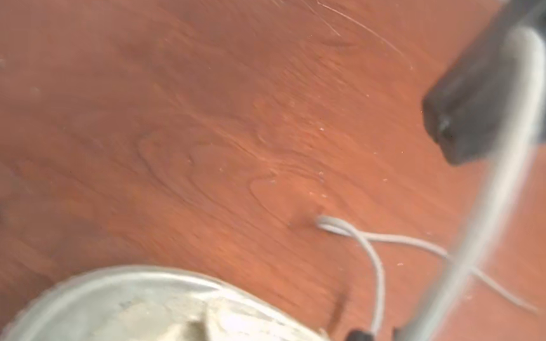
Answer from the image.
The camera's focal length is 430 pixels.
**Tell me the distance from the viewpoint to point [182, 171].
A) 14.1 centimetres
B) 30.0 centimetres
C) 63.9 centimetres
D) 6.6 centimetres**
B

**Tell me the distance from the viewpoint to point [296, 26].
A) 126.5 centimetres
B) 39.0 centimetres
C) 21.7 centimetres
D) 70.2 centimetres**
B

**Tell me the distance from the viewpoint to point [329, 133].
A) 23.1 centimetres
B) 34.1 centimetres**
B

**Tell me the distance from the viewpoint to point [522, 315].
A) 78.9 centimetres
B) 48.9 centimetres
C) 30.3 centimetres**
C

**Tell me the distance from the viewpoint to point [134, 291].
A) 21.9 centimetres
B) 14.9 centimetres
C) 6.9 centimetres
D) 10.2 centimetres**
A

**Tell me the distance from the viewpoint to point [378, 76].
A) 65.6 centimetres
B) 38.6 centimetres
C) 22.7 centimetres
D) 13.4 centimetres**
B

